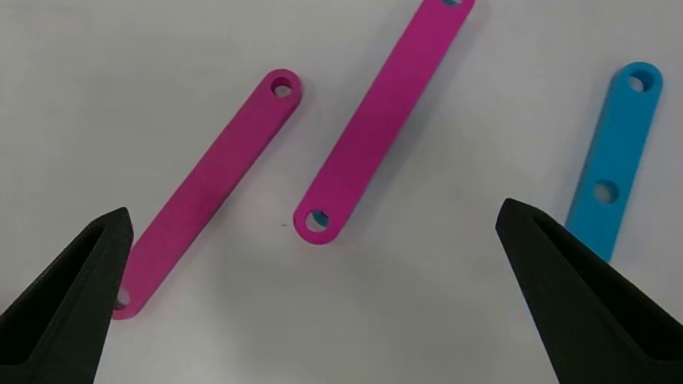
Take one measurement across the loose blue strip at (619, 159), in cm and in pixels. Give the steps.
Physical size ≈ 2.0 cm
Endpoints: (588, 150), (638, 165)
Size in pixels = sqrt((638 - 588)^2 + (165 - 150)^2) = 52 px
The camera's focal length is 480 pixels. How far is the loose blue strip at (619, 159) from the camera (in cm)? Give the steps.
Distance = focal length * physical size / size in pixels = 480 * 2.0 / 52 = 18.5 cm
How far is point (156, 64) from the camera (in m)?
0.217
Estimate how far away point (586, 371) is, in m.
0.089
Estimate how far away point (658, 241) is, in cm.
19.3
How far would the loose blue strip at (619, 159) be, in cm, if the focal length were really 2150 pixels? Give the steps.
Distance = focal length * physical size / size in pixels = 2150 * 2.0 / 52 = 82.7 cm
